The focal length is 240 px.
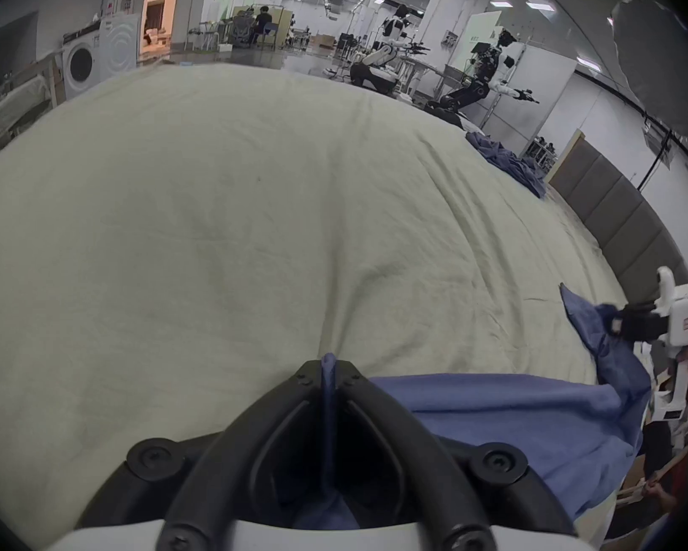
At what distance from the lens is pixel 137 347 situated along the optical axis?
86 mm

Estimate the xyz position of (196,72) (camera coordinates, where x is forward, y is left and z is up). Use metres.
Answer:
(0.401, 0.390, 0.544)

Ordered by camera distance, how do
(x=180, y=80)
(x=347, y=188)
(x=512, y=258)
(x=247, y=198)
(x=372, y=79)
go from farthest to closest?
(x=372, y=79), (x=180, y=80), (x=512, y=258), (x=347, y=188), (x=247, y=198)

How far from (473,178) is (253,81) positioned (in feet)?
1.69

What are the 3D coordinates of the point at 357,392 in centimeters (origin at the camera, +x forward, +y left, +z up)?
(8.1, -0.5, -4.3)

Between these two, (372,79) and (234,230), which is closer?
(234,230)

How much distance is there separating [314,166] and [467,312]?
193 millimetres

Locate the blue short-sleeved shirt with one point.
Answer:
[517,423]

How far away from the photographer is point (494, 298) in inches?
7.59

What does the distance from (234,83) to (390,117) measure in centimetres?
35.8

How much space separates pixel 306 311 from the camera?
13.1 cm

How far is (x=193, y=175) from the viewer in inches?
6.49

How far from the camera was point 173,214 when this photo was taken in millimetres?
137

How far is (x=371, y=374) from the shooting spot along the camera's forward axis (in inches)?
4.76

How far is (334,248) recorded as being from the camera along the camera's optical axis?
0.17 meters

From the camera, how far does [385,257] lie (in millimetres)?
176

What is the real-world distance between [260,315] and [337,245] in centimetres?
7.4

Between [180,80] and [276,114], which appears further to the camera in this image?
[180,80]
